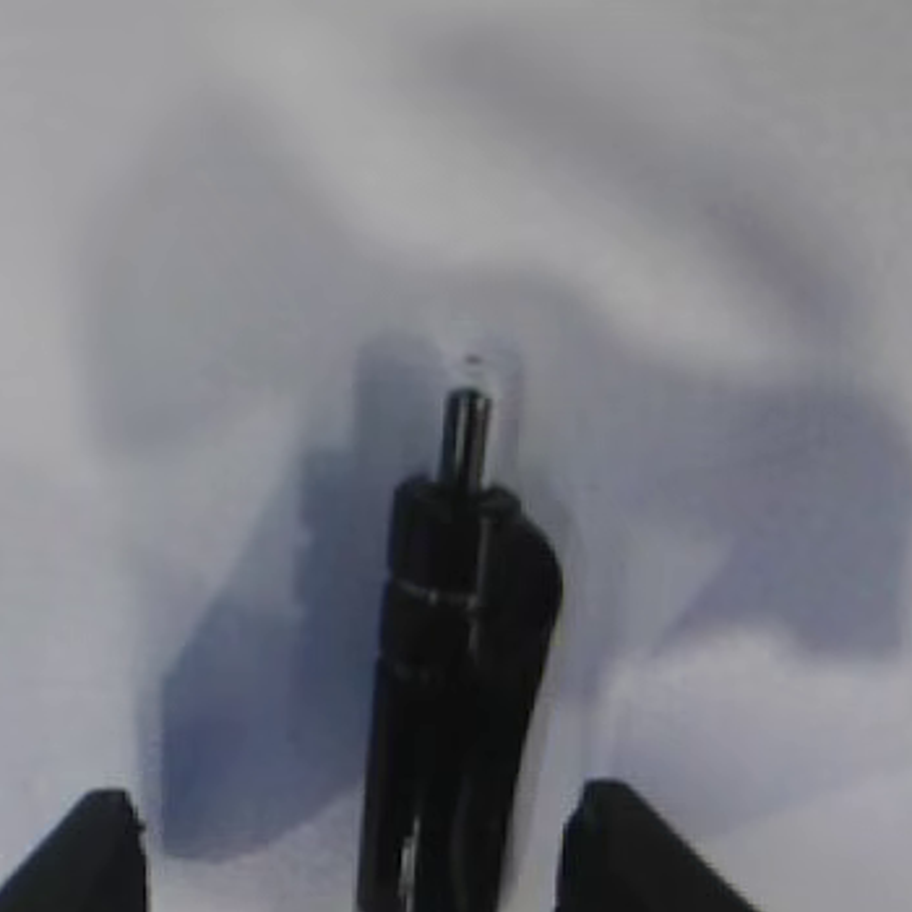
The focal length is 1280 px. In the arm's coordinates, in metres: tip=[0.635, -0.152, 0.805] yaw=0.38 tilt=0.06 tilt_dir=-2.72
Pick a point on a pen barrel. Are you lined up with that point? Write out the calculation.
Pen barrel: at (436, 811)
Where the gripper would land: (344, 814)
Gap right in the image ≈ 0.009 m
Gap up in the image ≈ 0.003 m
Image right, in the arm's axes = (cos(yaw), sin(yaw)) = (cos(0.38), sin(0.38)) = (0.929, 0.371)
Image up, in the arm's axes = (-sin(yaw), cos(yaw)) = (-0.371, 0.929)
Move = gap right × image right + gap up × image up = 0.009 × (0.929, 0.371) + 0.003 × (-0.371, 0.929) = (0.007, 0.006) m
Target = tip + move = (0.635, -0.152) + (0.007, 0.006) = (0.642, -0.146) m
Distance to move = √(0.007² + 0.006²) = 0.009 m
Lined up (within 0.02 m)? 0.009 < 0.02, so yes
